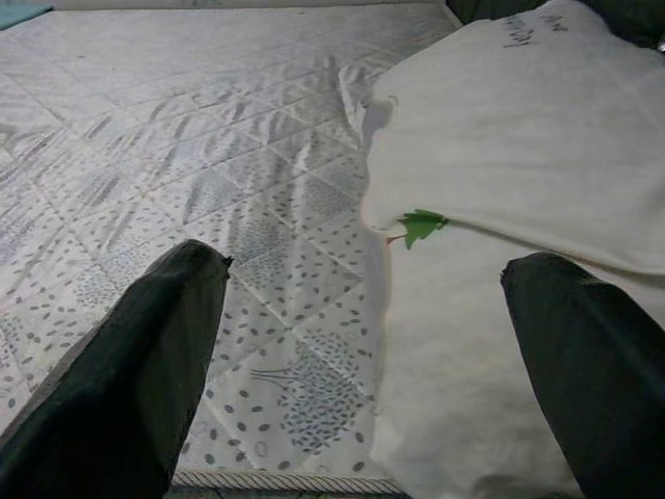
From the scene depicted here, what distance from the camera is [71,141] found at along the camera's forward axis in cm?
65.8

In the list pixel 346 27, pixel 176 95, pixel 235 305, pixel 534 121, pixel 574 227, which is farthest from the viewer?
pixel 346 27

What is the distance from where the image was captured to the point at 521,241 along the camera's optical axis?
24.9 centimetres

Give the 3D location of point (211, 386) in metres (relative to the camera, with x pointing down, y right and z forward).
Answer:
(0.111, -0.096, 0.336)

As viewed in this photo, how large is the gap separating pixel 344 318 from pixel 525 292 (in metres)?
0.300

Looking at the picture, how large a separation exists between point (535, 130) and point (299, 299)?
0.244 metres

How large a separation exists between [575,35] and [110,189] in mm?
556

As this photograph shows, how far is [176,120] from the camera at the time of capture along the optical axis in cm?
70.4

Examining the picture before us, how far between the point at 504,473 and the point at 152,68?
38.00 inches

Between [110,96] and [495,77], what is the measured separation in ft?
2.345

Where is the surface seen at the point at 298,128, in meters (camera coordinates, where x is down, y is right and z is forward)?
(-0.186, -0.054, 0.673)

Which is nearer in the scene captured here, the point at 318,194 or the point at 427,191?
the point at 427,191

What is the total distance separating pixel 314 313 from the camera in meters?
0.393

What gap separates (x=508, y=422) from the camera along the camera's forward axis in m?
0.225

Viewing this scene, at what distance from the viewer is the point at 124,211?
515 mm

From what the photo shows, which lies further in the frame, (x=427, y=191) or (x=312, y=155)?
(x=312, y=155)

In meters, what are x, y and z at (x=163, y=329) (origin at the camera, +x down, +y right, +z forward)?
(0.013, -0.026, 0.066)

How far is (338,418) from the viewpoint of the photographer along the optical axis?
12.44 inches

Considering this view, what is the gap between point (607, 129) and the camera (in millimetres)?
275

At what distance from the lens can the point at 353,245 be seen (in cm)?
46.4

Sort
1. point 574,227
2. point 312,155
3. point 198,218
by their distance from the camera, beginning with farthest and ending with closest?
point 312,155 → point 198,218 → point 574,227

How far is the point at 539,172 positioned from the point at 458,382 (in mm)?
142

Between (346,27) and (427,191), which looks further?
(346,27)
